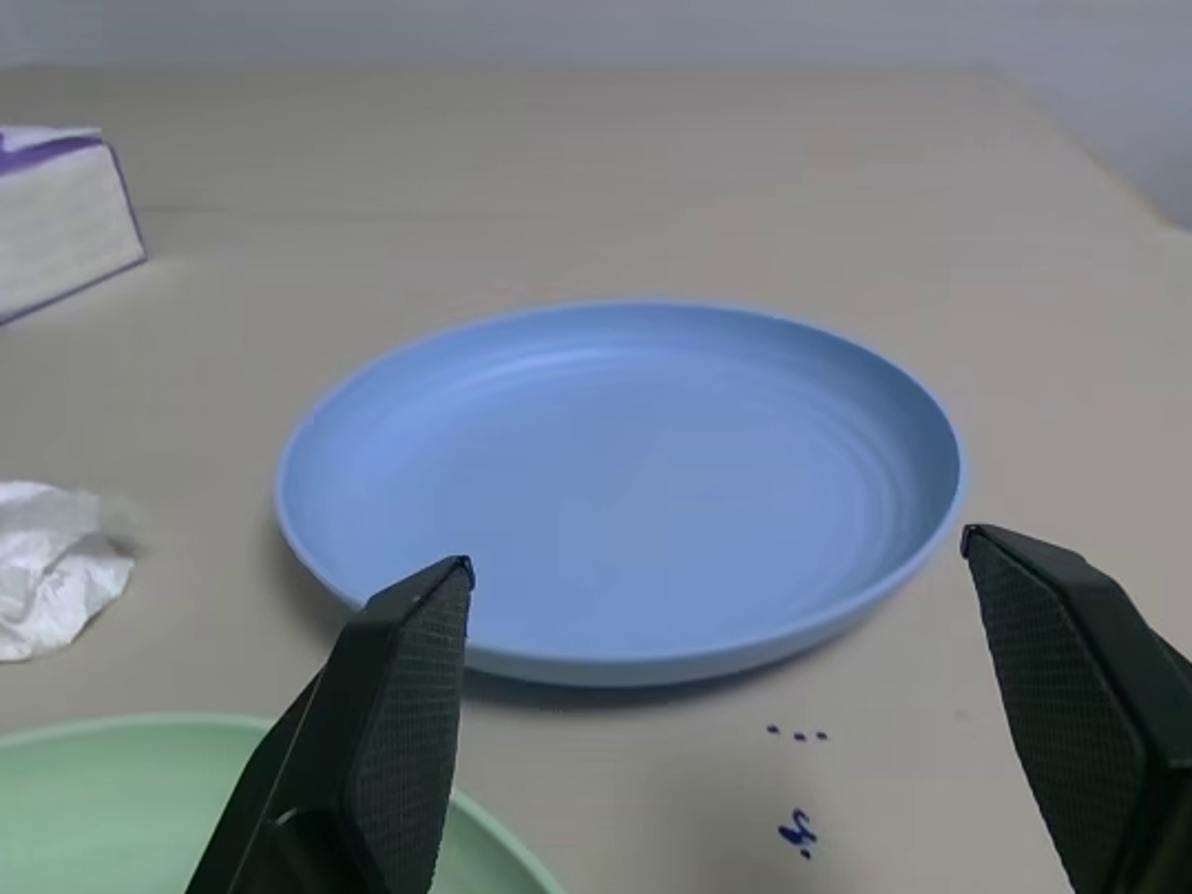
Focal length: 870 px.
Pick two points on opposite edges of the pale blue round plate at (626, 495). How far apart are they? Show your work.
True size ≈ 17.9 cm
Opposite edges: (278, 515), (967, 476)
Size in pixels = √((967 − 278)² + (515 − 476)²) = 690 px
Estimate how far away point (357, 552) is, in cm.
23.4
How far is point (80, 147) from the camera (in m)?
0.414
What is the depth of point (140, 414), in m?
0.310
